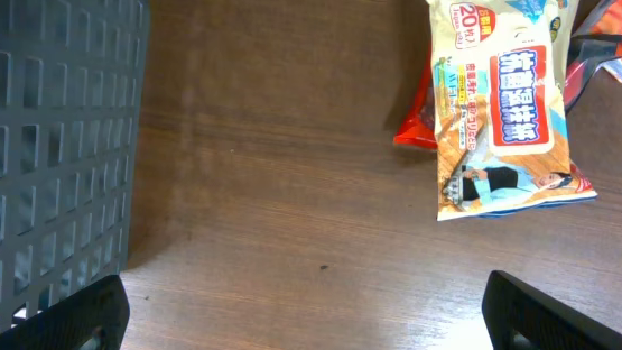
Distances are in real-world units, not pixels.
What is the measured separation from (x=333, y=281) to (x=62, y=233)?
10.46 inches

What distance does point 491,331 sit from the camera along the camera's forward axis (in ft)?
0.304

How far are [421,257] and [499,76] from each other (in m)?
0.205

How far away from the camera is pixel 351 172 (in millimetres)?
393

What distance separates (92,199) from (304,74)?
0.229 metres

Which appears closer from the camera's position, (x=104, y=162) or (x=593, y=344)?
(x=593, y=344)

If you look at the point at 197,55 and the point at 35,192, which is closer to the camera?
the point at 35,192

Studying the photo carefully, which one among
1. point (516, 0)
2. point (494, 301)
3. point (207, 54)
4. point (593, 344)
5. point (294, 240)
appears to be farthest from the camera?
point (294, 240)

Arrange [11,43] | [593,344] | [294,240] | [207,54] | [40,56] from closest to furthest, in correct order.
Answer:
[593,344] → [11,43] → [40,56] → [207,54] → [294,240]

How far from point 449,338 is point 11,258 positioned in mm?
420

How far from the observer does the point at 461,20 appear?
0.302 meters

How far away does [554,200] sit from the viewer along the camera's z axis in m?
0.309

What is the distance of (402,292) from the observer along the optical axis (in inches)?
16.30

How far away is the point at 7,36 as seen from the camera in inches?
7.21

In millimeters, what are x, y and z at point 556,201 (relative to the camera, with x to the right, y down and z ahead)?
(210, 23, 311)

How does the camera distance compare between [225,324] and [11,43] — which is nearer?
[11,43]

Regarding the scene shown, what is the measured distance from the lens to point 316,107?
38.2cm

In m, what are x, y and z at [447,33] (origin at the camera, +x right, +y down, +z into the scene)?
(0.118, -0.123, 0.311)

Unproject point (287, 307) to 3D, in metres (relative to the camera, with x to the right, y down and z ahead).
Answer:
(-0.027, 0.151, 0.418)

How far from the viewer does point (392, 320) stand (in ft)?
1.376

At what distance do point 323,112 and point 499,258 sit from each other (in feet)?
0.832

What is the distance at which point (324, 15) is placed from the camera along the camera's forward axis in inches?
14.46

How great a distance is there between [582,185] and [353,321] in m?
0.265
